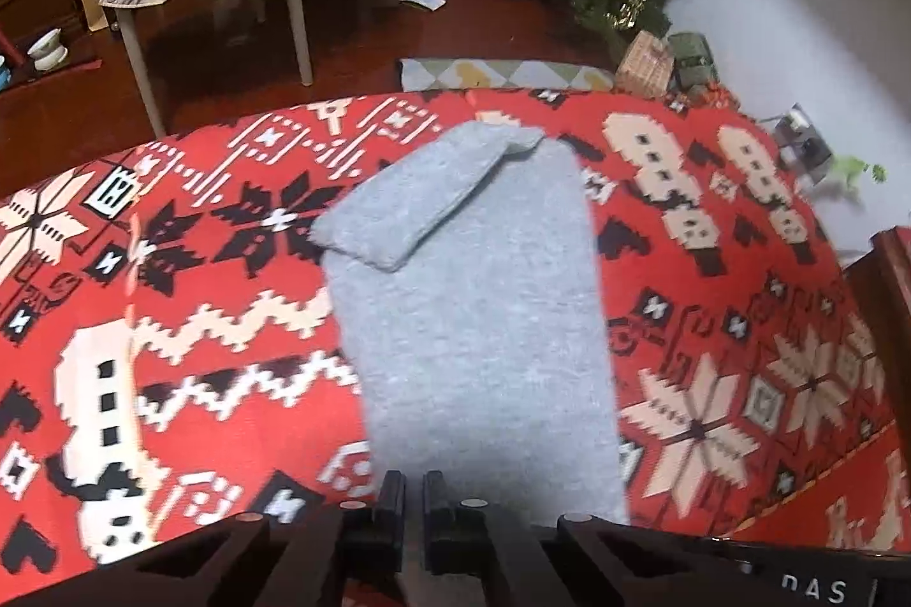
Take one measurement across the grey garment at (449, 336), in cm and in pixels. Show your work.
Actual size ≈ 11.8 cm
Endpoints: (346, 352), (602, 314)
Size in the image = √((602 − 346)² + (352 − 314)²) = 259 px
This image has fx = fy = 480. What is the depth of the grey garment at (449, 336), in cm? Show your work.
Depth = focal length × actual size ÷ size in the image = 480 × 11.8 ÷ 259 = 21.9 cm
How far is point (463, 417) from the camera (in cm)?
19.1
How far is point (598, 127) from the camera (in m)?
0.292
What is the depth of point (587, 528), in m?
0.090
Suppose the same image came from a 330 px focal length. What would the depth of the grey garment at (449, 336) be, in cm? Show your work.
Depth = focal length × actual size ÷ size in the image = 330 × 11.8 ÷ 259 = 15.0 cm
